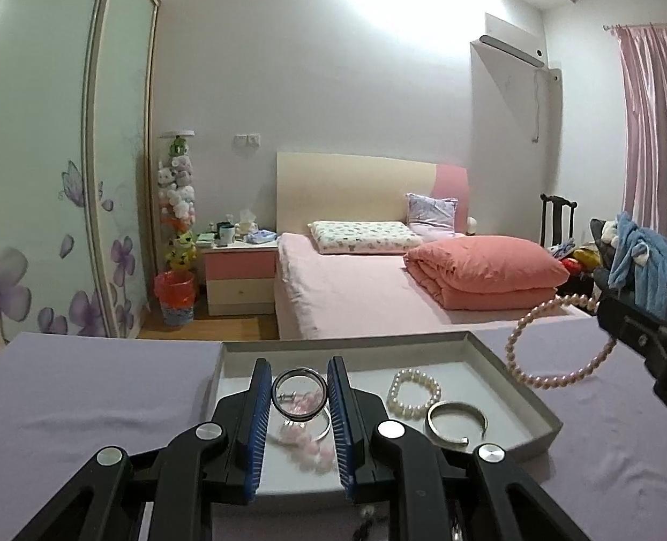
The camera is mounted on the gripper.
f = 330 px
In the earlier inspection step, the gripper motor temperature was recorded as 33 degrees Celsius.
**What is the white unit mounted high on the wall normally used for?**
It is normally used to cool or heat the air in a room.

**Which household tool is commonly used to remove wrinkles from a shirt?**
A clothes iron.

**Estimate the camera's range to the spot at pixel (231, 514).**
around 0.2 m

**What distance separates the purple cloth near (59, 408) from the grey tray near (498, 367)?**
around 0.5 m

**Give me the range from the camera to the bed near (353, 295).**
around 1.4 m

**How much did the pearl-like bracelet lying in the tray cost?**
The photo cannot tell.

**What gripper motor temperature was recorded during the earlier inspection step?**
The recorded gripper motor temperature was 33 degrees Celsius.

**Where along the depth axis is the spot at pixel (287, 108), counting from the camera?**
around 2.0 m

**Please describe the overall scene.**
The scene shows a bedroom viewed over a surface covered with a pale purple cloth, on which a shallow tray holds several pieces of jewellery. A black gripper holds a silver-coloured ring in the foreground, while another black gripper at the right holds a string of beads. Behind them are a bed with pink bedding, a bedside cabinet and sliding doors decorated with purple flowers.

